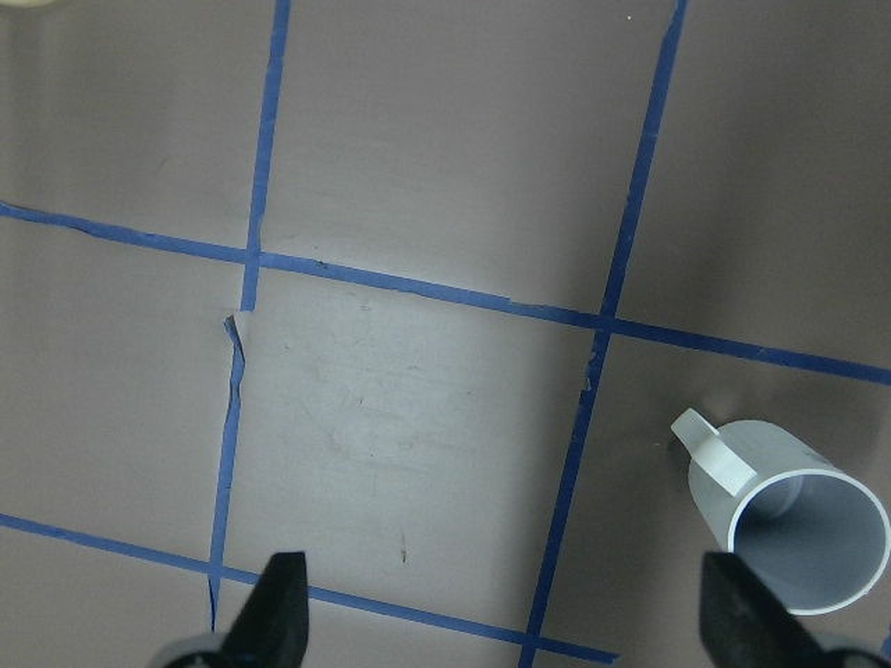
Along the tool axis, the cup at pixel column 805, row 525 sits beyond the tool tip by 24.0 cm.
Projected onto the approach axis, the distance from the fingertips to the handle comes to 18.9 cm.
The side of the gripper that the cup at pixel column 805, row 525 is on is the right.
In this image, the handle sits on the gripper's right.
